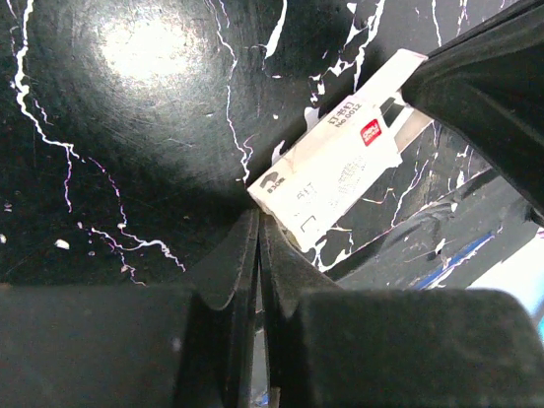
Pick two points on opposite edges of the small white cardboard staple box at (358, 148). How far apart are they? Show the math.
Actual span ~ 3.1 cm
Edge pixels: (327, 115), (381, 173)
Span in pixels = sqrt((381 - 327)**2 + (173 - 115)**2) = 79 px
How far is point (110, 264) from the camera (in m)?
0.125
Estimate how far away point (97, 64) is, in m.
0.096
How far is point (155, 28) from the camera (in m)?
0.100
